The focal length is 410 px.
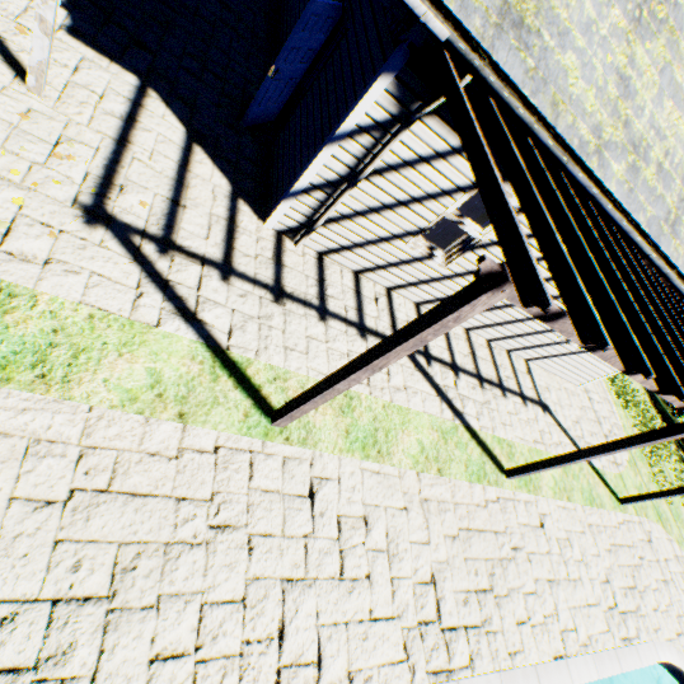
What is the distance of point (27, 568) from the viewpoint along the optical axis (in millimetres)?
2759

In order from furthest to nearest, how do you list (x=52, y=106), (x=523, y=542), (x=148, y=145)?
(x=523, y=542)
(x=148, y=145)
(x=52, y=106)

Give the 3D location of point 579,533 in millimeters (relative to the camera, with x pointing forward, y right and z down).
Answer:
(8120, 4564, 3712)

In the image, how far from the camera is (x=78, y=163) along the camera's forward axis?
15.0 feet

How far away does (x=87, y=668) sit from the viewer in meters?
2.73

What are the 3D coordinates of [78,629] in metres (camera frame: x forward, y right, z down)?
(2.79, -1.90, 2.07)

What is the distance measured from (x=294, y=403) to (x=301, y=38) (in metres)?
5.63

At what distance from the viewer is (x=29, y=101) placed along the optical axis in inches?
179

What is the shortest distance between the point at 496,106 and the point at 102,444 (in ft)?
18.5

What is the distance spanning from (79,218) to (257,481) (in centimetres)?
343

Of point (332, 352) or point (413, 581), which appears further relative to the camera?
point (332, 352)

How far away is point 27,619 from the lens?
8.68 feet

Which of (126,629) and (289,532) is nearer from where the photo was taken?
(126,629)

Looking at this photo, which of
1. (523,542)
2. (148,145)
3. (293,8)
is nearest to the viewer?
(148,145)

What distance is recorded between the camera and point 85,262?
4.09 m

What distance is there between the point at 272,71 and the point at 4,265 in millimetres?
4968

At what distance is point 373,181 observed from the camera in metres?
5.75

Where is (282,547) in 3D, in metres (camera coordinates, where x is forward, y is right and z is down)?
(4.08, -0.61, 2.09)

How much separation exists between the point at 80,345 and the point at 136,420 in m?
0.88

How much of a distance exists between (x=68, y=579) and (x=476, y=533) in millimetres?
5276

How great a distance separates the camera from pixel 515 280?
2.77 meters

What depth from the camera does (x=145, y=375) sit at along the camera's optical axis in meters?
3.97

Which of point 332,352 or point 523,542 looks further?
point 523,542
